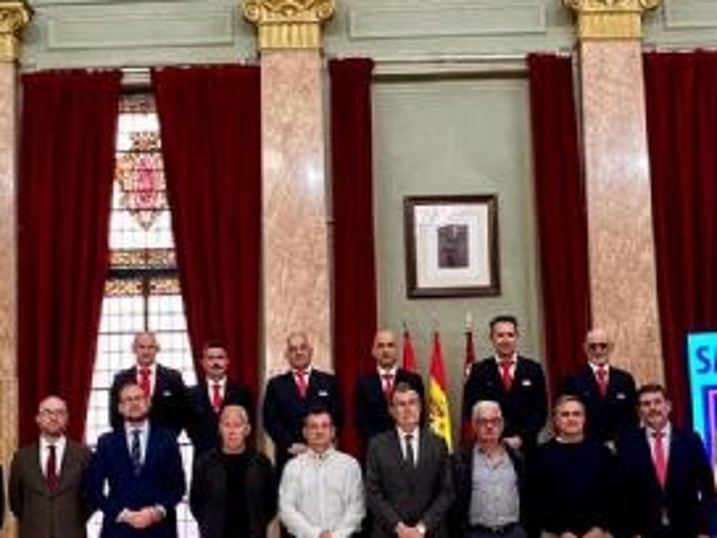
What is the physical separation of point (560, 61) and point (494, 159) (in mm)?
770

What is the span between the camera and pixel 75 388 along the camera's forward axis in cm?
669

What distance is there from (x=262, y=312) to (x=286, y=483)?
2432 mm

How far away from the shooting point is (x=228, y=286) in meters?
6.83

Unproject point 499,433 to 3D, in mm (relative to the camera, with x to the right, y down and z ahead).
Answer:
(622, 734, 4605)

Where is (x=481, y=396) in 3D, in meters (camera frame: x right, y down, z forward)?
(0.64, 0.68, 5.51)

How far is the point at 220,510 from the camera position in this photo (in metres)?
4.44

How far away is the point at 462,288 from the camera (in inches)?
273

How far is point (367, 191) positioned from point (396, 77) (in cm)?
85

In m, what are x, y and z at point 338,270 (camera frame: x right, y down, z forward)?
(-0.14, 0.02, 6.87)

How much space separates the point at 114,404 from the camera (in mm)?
5083

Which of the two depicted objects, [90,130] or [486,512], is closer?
[486,512]

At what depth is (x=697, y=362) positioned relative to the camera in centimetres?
617

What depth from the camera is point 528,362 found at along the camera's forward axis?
5.47m

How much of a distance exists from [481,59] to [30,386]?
3705mm

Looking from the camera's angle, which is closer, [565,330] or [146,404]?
[146,404]

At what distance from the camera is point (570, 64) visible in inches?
284

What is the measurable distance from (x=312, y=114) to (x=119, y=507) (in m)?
3.37

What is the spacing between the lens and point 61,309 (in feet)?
22.3

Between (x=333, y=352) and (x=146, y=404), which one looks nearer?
(x=146, y=404)

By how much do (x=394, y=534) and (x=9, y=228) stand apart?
3.74 metres
